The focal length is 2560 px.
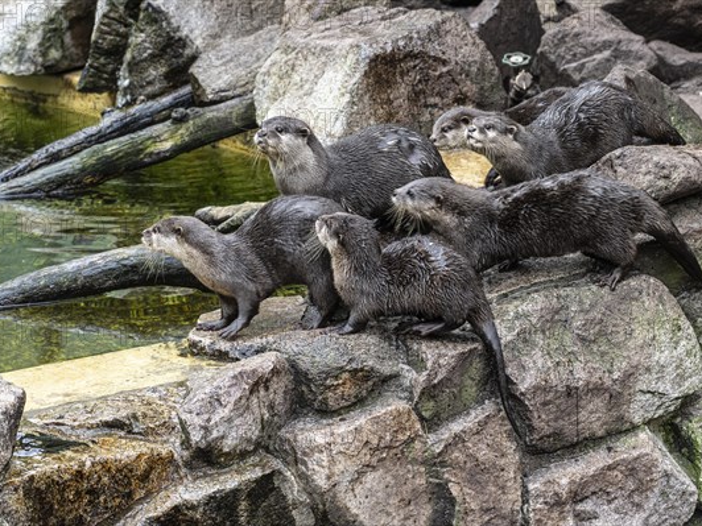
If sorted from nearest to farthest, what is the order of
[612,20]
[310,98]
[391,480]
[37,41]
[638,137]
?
[391,480] < [638,137] < [310,98] < [612,20] < [37,41]

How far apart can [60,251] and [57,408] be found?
535 cm

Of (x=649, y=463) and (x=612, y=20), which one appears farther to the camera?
(x=612, y=20)

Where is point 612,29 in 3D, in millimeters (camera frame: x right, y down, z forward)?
(1584, -1412, 15483)

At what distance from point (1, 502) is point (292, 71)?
287 inches

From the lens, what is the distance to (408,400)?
321 inches

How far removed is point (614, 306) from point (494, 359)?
2.41 feet

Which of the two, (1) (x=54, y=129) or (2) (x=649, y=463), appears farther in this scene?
(1) (x=54, y=129)

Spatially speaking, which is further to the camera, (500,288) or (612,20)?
(612,20)

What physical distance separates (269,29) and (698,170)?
8014 mm

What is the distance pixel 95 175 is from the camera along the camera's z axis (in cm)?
1555

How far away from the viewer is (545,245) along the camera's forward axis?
8.90m

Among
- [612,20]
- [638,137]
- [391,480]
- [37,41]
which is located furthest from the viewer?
[37,41]

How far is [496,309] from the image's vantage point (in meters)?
8.63

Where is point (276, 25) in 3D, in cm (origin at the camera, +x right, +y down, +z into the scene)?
(-50, -160, 1727)

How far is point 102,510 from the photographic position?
7.50 metres

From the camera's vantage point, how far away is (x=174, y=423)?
7820 millimetres

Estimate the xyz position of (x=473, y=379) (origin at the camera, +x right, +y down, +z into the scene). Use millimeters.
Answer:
(399, 380, 8373)

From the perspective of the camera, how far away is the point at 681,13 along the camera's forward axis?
17.2 metres

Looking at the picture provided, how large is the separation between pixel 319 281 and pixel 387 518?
3.80 ft

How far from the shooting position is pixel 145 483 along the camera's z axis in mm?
7582

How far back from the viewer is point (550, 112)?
1068 cm

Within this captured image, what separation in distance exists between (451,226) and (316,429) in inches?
54.3
